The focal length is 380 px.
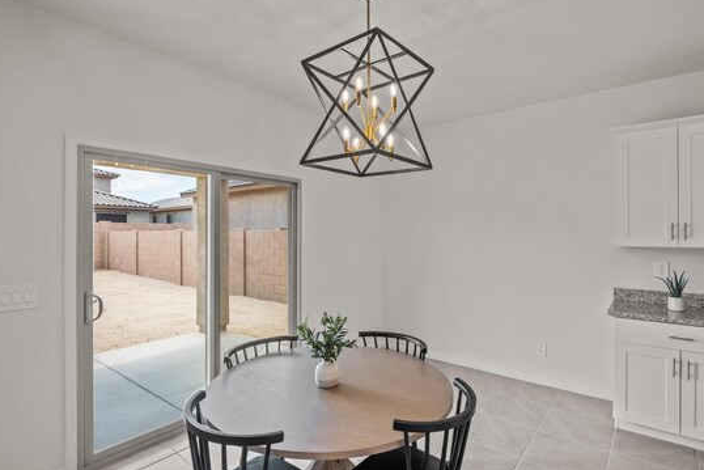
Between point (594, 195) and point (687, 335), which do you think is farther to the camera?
point (594, 195)

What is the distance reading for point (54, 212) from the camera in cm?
232

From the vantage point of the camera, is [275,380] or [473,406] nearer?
[473,406]

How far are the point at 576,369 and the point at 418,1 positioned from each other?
3468 mm

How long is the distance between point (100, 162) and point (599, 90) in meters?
4.13

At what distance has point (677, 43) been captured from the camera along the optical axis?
2.64 m

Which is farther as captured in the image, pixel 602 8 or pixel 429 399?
pixel 602 8

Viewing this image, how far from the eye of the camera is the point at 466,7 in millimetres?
2250

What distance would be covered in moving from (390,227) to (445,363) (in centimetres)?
183

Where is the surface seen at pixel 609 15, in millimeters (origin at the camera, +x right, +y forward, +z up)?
(1577, 2335, 1341)

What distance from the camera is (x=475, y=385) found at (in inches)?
147

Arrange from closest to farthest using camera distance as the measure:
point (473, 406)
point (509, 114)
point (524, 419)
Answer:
point (473, 406)
point (524, 419)
point (509, 114)

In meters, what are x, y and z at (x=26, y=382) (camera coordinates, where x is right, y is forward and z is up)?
(-1.89, 2.19, -0.86)

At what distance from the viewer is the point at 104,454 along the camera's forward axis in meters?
2.46

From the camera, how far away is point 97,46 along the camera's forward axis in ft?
8.24

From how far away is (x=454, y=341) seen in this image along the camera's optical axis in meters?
4.37

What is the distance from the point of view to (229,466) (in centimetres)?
244

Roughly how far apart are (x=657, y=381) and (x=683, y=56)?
7.96 feet

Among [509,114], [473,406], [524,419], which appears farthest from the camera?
[509,114]

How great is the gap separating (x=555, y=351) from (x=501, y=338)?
528mm

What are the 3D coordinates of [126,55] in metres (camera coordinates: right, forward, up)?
(-1.53, 2.64, 1.21)

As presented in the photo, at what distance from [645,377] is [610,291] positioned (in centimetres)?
87

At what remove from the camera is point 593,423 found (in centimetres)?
296
